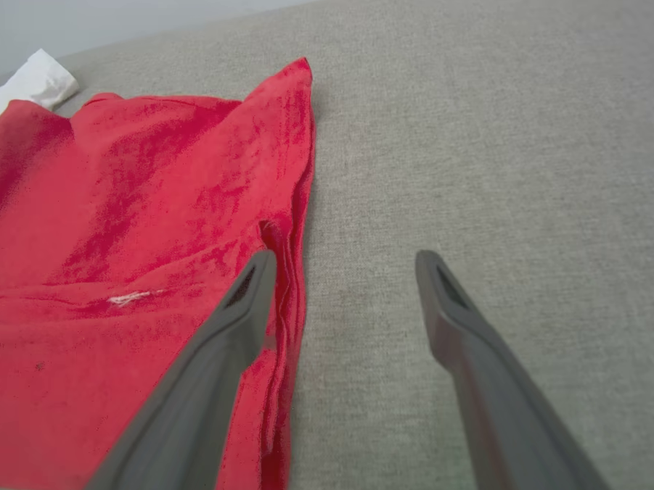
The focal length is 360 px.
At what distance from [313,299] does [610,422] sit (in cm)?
12.1

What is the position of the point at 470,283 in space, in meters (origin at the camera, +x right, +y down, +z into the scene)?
(0.062, 0.017, 0.151)

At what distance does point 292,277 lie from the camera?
162mm

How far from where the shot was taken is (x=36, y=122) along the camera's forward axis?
249 millimetres

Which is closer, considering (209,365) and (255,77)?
(209,365)

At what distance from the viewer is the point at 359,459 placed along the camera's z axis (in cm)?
13.1

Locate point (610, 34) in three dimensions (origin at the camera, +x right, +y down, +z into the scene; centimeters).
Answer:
(18.6, -13.9, 21.7)

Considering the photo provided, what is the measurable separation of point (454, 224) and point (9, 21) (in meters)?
0.697

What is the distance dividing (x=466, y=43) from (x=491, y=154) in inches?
4.18

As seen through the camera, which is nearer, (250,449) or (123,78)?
(250,449)

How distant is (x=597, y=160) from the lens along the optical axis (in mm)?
169

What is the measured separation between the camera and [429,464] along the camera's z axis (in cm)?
12.6

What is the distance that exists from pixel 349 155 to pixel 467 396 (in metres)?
0.152

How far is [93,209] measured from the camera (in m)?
0.203

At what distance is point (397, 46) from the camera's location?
24.8 centimetres

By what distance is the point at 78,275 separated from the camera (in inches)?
7.45

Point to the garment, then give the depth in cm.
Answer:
(97, 258), 19.3 cm
